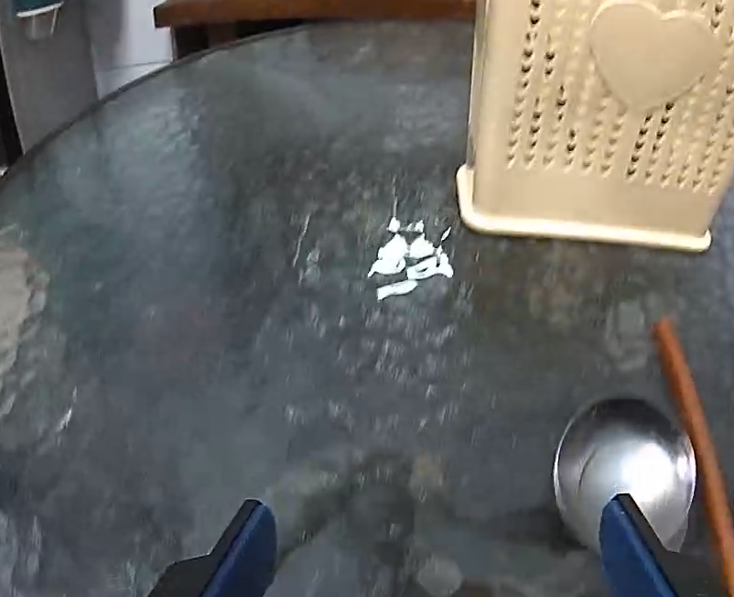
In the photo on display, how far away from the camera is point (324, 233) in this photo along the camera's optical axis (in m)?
0.261

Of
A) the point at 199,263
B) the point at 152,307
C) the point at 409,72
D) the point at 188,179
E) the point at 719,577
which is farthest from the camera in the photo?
the point at 409,72

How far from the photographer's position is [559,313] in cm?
22.0

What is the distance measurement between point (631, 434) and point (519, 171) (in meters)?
0.134

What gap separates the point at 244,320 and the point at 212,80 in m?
0.305

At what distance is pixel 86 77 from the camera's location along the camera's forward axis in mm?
866

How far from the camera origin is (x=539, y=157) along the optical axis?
0.234 m

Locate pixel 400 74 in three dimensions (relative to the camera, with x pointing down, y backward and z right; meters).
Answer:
(-0.186, -0.440, 0.023)

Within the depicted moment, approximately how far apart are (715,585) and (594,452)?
77 millimetres

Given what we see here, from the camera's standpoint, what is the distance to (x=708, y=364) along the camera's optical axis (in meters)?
0.196

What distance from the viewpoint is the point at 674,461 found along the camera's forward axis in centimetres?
14.2

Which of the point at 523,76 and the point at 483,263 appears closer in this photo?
the point at 523,76

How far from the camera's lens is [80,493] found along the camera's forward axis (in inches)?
6.28

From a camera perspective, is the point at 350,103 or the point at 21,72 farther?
the point at 21,72

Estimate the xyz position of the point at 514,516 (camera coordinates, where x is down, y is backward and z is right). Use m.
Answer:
(0.064, -0.153, 0.043)

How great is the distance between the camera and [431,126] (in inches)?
13.99

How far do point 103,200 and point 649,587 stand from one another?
0.313 metres

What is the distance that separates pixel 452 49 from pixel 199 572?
20.30 inches

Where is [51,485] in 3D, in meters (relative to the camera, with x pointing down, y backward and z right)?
(0.059, -0.161, -0.109)

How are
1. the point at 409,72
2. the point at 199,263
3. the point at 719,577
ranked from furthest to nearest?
the point at 409,72, the point at 199,263, the point at 719,577

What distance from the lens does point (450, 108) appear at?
14.98 inches

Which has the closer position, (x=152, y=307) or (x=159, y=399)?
(x=159, y=399)

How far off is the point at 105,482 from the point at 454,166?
243 millimetres
